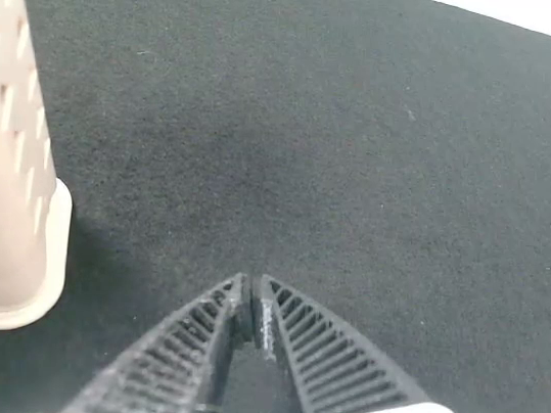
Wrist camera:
Query: Say the depth of the spot at pixel (98, 9). Roughly is fine. Say it as you would aloud.
Result: Twenty-seven centimetres
Query: Say the depth of the spot at pixel (96, 159). Roughly is fine. Say it as you would aloud.
Result: Twenty-one centimetres
Query: Say the depth of the spot at pixel (342, 328). Roughly is fine. Say it as you would aloud.
Result: Ten centimetres
Query: Say the depth of the spot at pixel (506, 94). Roughly is fine. Say it as you would aloud.
Result: Thirty-one centimetres
Query: Say the depth of the spot at pixel (476, 66). Roughly is fine. Say it as you would aloud.
Result: Thirty-two centimetres
Query: Say the depth of the spot at pixel (511, 186). Roughly is fine. Say it as you would aloud.
Result: Twenty-six centimetres
Query: From the viewpoint of this shot, is the spot at pixel (139, 75) under 10 centimetres away? Write 1 for yes and 0 for no.
Result: 0
